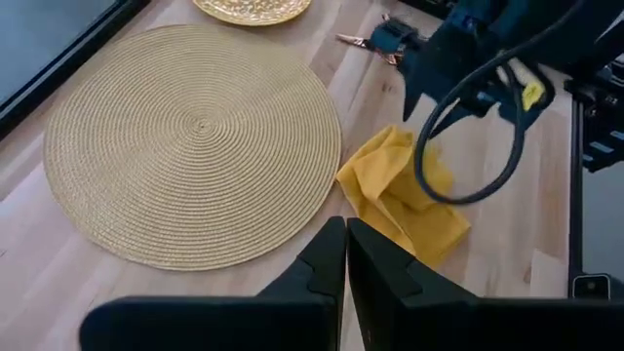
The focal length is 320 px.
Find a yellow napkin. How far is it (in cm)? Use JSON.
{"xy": [421, 223], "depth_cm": 41.2}
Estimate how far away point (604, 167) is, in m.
0.72
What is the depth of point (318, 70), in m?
0.49
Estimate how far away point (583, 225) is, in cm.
47.2
